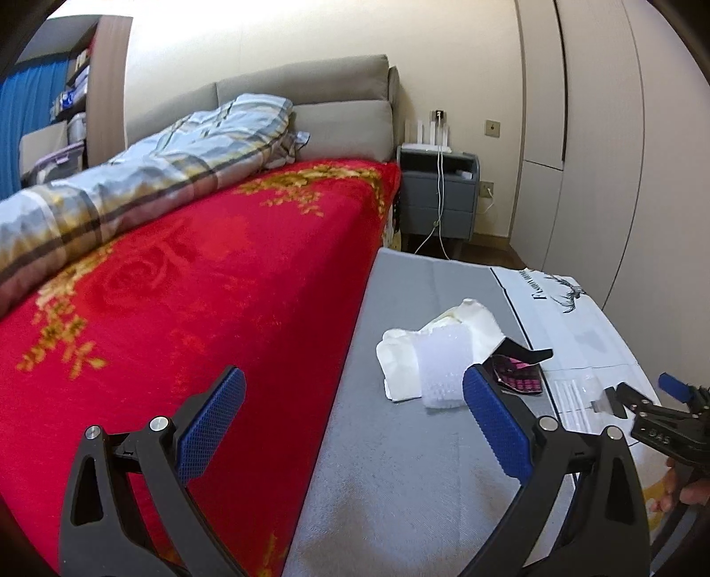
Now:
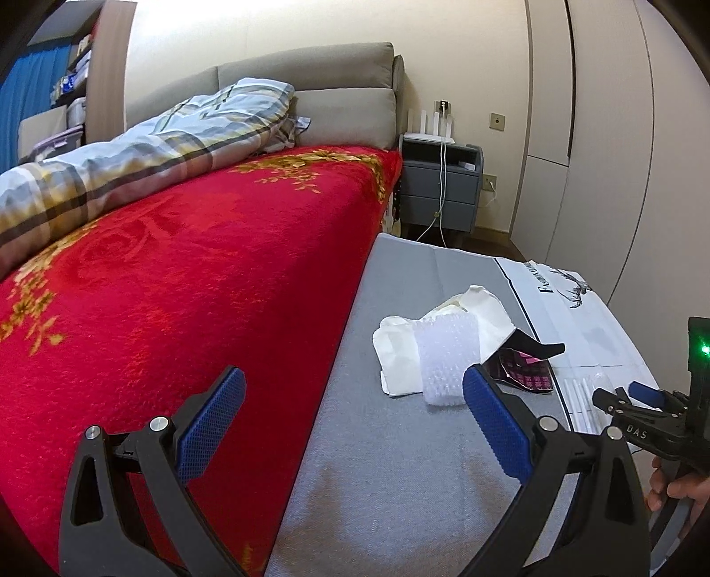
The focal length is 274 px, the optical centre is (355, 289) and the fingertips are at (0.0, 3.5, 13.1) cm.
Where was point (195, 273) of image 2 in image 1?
[220, 301]
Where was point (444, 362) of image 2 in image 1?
[440, 370]
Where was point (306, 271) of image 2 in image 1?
[315, 294]
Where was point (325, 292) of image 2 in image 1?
[332, 311]
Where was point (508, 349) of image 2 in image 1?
[500, 356]
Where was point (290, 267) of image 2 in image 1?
[301, 290]
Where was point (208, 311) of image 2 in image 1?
[235, 334]
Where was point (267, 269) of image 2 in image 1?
[281, 294]
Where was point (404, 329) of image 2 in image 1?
[404, 340]
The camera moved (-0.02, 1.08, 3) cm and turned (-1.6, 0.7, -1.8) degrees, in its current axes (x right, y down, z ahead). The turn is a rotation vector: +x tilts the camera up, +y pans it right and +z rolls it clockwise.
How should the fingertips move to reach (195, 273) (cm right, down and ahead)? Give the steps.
Match in image 1: (220, 301)
Lens distortion: too large to triangulate
Estimated depth ~ 15.6 cm
Right of the camera ~ -10.4 cm
Down from the camera ~ -1.0 cm
Offset = (right, down, depth) - fingertips = (-10.4, -1.0, 15.6) - (0.0, 3.5, 13.1) = (-10.4, -4.5, 2.5) cm
If I closed now, would that point be between the fingertips? no
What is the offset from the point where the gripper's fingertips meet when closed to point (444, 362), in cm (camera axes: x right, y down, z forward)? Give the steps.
Match in image 1: (440, 370)
Lens distortion: small
Corrected for the turn = (440, 370) rotated by (1.6, -0.7, 1.8) degrees = (433, 364)
Disparity in x = 433 - 444 = -11 px
Pixels from centre = 433 - 355 = 78 px
Depth = (focal length * move right - pixels from centre * move ahead) / disparity = (274 * (-0.02) - 78 * 3) / (-11) = (-5.48 - 234) / (-11) = -239.48 / (-11) = 21.8 cm
Right of the camera ~ 7.5 cm
Down from the camera ~ 6.2 cm
Offset = (right, down, depth) - fingertips = (7.5, 6.2, 21.8) - (0.0, 3.5, 13.1) = (7.5, 2.7, 8.7) cm
If I closed now, would that point be between the fingertips? no
